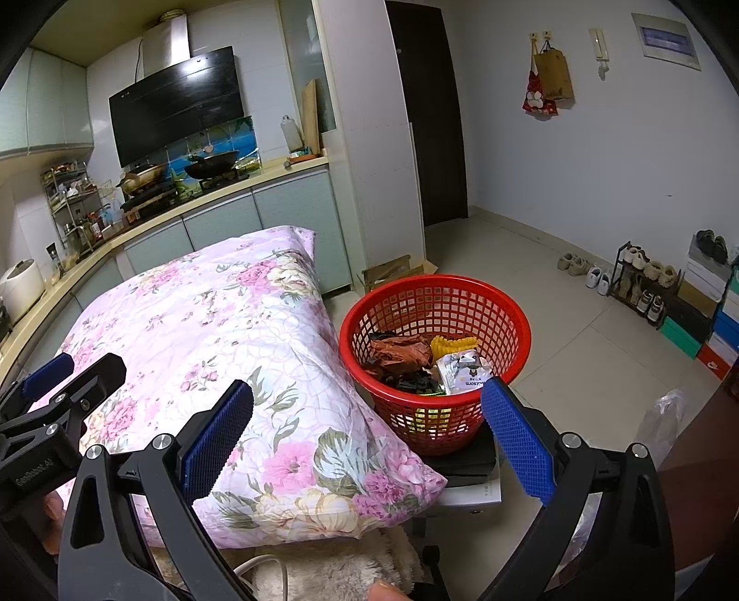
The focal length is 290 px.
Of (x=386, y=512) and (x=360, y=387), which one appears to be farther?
(x=360, y=387)

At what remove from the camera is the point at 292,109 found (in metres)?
1.46

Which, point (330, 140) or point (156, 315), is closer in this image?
point (156, 315)

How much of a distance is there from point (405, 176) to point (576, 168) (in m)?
1.19

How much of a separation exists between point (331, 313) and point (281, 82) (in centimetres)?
150.0

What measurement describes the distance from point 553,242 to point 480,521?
1.85 metres

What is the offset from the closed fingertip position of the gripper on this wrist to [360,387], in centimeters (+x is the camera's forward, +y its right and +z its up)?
(16.1, -0.9, -5.1)

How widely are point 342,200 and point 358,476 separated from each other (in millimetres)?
1248

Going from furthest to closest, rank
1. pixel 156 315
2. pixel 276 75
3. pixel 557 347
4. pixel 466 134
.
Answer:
pixel 466 134 → pixel 276 75 → pixel 557 347 → pixel 156 315

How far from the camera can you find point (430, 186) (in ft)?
7.13

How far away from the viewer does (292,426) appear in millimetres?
201

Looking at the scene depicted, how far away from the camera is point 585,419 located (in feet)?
2.36

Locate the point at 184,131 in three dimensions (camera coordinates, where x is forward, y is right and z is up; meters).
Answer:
(1.180, -1.070, 1.007)

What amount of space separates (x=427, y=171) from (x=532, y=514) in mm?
2289

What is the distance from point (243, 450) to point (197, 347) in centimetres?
17.2

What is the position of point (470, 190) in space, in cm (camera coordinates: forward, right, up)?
(231.1, 93.6, 102.3)

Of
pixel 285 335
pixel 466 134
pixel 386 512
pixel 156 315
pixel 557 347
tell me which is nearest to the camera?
pixel 386 512

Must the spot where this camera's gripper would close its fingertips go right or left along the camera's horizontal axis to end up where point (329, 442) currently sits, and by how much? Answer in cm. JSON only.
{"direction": "left", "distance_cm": 2.8}

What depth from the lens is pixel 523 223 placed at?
1.92 metres

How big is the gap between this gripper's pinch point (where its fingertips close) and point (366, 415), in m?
0.13

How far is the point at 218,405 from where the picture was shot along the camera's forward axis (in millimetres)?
83

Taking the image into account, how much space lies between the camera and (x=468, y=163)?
7.169ft

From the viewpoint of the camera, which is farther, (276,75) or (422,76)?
(422,76)

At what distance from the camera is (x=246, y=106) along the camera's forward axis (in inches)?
52.58

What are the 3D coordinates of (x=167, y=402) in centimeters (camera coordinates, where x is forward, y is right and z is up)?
(22.8, -20.6, -10.1)

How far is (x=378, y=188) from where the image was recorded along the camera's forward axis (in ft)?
3.70

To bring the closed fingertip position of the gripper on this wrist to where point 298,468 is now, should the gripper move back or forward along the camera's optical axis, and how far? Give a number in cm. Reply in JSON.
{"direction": "forward", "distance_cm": 4.0}
